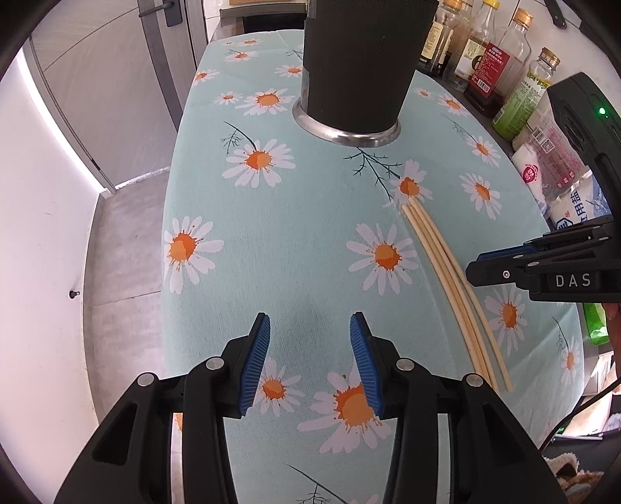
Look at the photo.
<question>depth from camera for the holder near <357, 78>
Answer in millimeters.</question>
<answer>149 mm.</answer>
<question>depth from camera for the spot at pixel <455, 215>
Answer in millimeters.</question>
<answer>188 mm.</answer>
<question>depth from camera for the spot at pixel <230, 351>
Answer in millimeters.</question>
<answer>90 mm.</answer>
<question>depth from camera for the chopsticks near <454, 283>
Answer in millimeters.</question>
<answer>161 mm.</answer>
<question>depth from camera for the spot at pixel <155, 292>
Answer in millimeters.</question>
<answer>987 mm.</answer>
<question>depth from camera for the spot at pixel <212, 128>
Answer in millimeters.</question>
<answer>210 mm.</answer>
